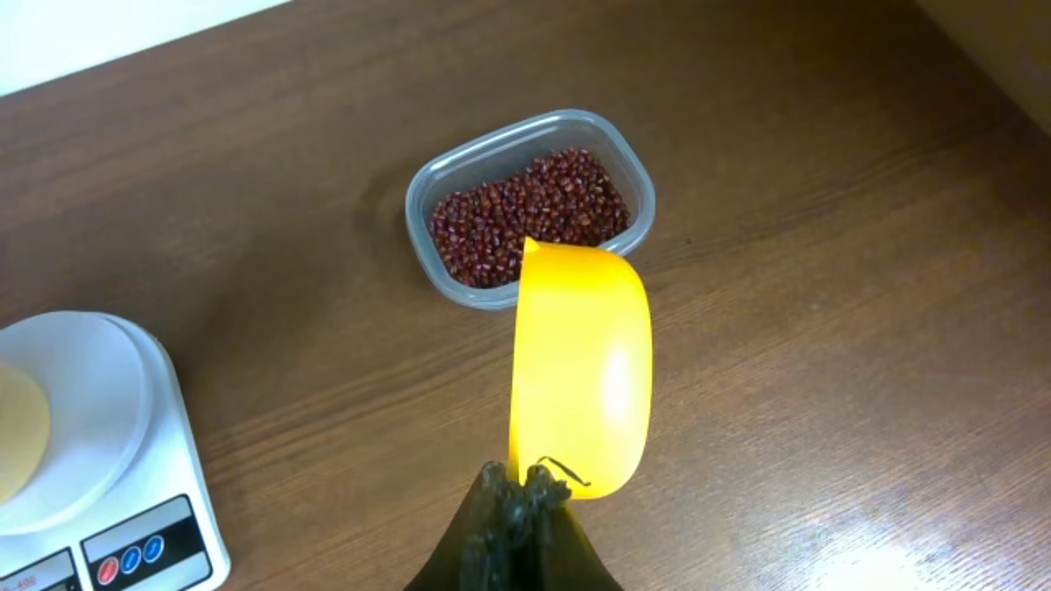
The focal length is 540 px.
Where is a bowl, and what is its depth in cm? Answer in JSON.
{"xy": [495, 156], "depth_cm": 38.3}
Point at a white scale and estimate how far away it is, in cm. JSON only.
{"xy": [107, 522], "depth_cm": 33.4}
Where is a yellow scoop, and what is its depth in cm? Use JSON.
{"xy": [582, 380], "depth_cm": 9.5}
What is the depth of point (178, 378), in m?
0.379
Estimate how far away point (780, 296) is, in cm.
40.8
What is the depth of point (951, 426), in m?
0.372
